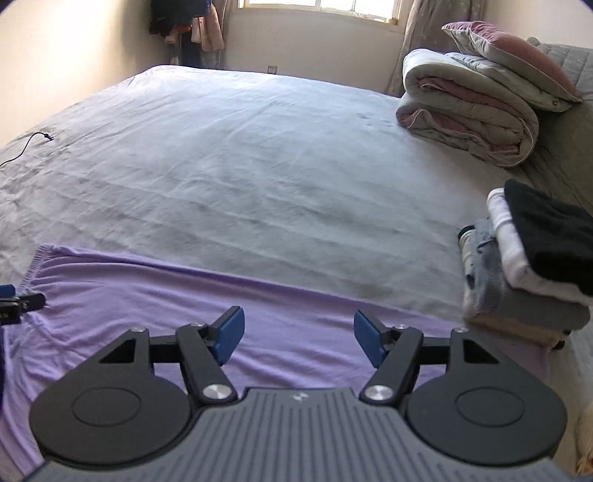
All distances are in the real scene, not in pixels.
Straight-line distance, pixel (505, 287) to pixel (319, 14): 241 centimeters.
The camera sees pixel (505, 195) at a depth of 28 centimeters.
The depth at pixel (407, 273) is 34 centimeters.
